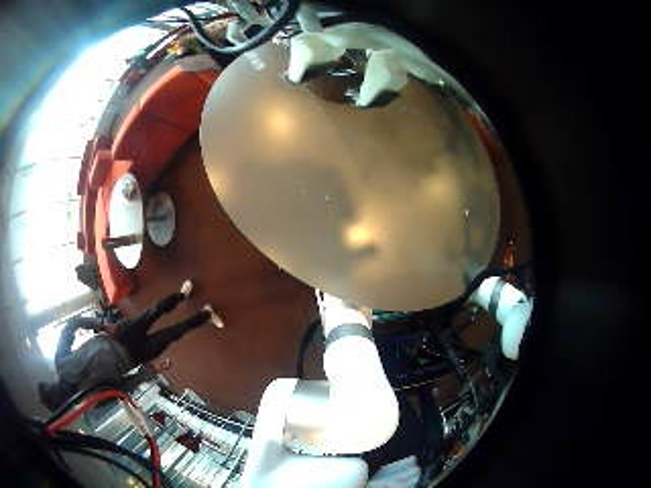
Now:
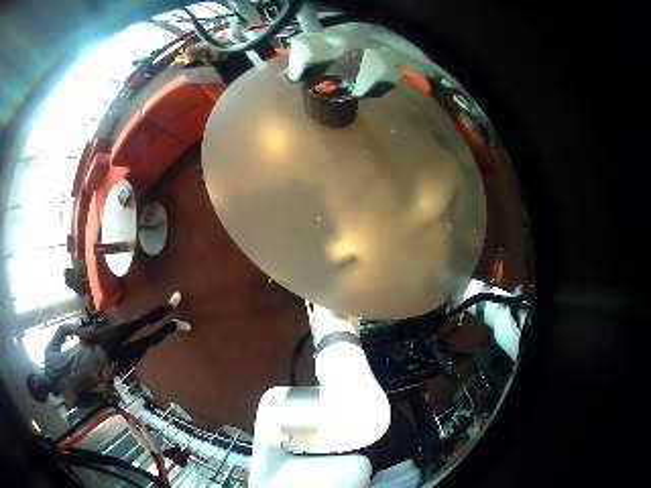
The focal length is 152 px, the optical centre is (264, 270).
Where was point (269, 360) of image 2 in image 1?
[280, 347]
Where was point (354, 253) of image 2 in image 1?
[369, 238]
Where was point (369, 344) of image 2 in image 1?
[381, 336]
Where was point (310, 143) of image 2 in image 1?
[315, 119]
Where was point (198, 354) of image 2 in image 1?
[211, 341]
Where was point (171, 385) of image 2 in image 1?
[186, 372]
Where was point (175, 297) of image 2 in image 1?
[187, 286]
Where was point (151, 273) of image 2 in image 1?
[161, 263]
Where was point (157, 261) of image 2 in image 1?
[167, 251]
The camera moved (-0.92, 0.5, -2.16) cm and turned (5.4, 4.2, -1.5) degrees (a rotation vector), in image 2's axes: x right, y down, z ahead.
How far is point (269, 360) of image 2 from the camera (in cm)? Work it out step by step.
In image 1: (280, 347)
Lens distortion: too large to triangulate
Estimated depth ≈ 127.2 cm
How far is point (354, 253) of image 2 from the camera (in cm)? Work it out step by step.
In image 1: (369, 238)
Lens distortion: too large to triangulate
Estimated depth ≈ 27.6 cm
